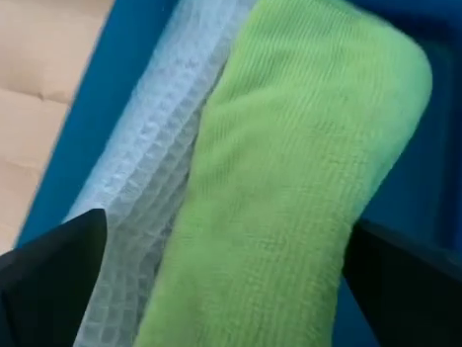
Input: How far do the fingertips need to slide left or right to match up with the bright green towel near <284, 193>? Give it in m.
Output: Right: 0.02 m.
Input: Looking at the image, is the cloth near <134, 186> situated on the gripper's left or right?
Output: Left.
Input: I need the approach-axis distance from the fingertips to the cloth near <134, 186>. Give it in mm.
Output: Approx. 17 mm.
